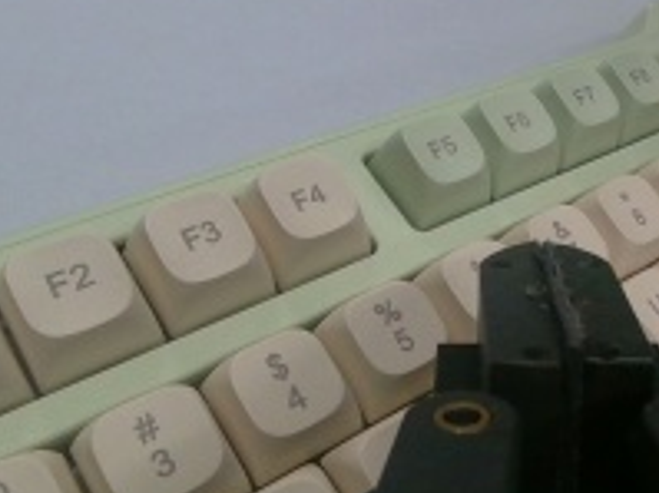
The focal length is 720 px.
Q1. Depth to the surface at (591, 81), please.
A1. 149 mm

Q2. Depth to the surface at (637, 147), please.
A2. 152 mm

Q3. Depth to the surface at (336, 67), please.
A3. 207 mm

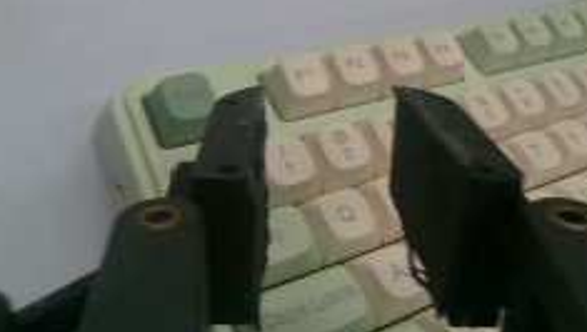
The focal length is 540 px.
Q4. Depth to the surface at (393, 43), please.
A4. 182 mm

Q5. Depth to the surface at (548, 180), please.
A5. 176 mm

Q6. Depth to the surface at (298, 138), please.
A6. 151 mm

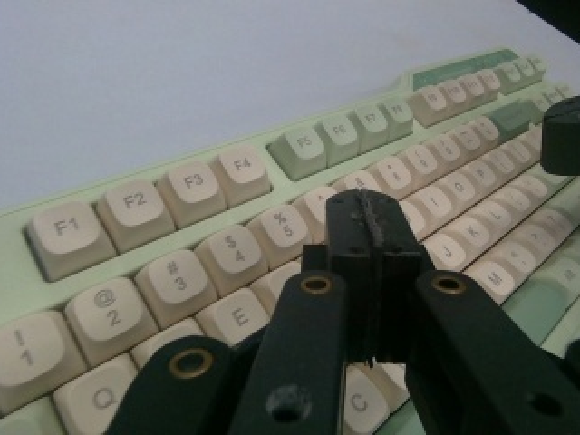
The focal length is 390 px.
Q7. Depth to the surface at (328, 182), please.
A7. 156 mm

Q8. Depth to the surface at (212, 211), please.
A8. 133 mm

Q9. Depth to the surface at (260, 44), please.
A9. 259 mm

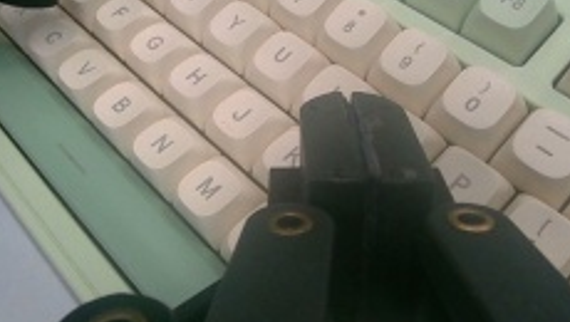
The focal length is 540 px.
Q10. Depth to the surface at (117, 263), please.
A10. 127 mm

Q11. Depth to the surface at (323, 221), please.
A11. 73 mm

Q12. Depth to the surface at (561, 174), please.
A12. 109 mm

